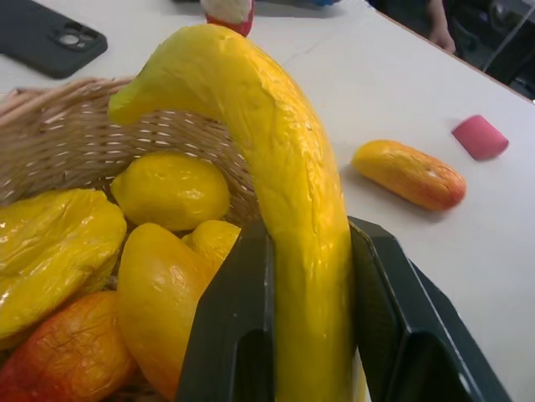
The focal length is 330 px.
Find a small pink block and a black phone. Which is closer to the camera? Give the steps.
Small pink block: pixel (479, 137), depth ~ 42.4 cm
Black phone: pixel (50, 40), depth ~ 36.3 cm
Depths: 36.3 < 42.4
Closer to the camera: black phone
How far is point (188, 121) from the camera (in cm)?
21.9
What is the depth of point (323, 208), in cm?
7.5
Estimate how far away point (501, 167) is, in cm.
42.8
